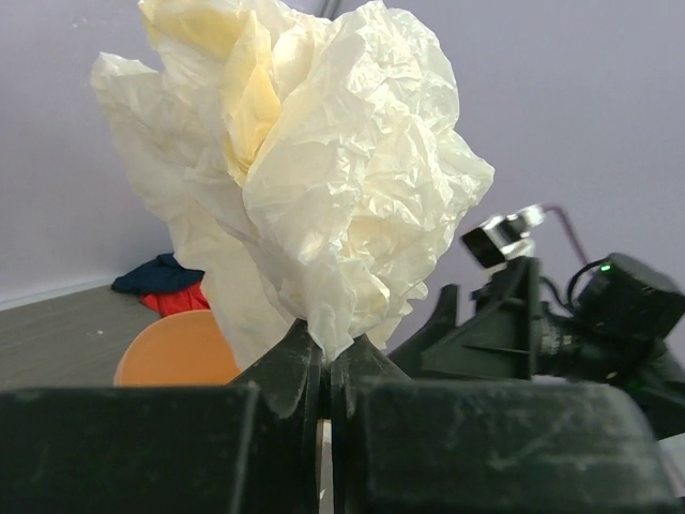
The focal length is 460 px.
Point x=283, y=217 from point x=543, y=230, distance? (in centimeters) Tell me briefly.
From point x=283, y=217 to point x=543, y=230 it is 74.7 cm.
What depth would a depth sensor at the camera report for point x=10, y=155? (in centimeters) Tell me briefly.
Looking through the camera, point x=10, y=155 is about 63.1 cm away.
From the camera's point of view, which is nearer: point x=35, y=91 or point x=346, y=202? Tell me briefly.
Comparing point x=35, y=91 and point x=346, y=202, the smaller distance from the camera belongs to point x=346, y=202.
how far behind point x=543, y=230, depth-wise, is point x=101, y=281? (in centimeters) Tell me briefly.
Seen from the camera, point x=101, y=281 lies further off than point x=543, y=230 by about 11.5 cm.
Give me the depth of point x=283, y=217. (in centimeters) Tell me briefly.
From the viewpoint of this photo, point x=283, y=217 is 10.0 cm away.
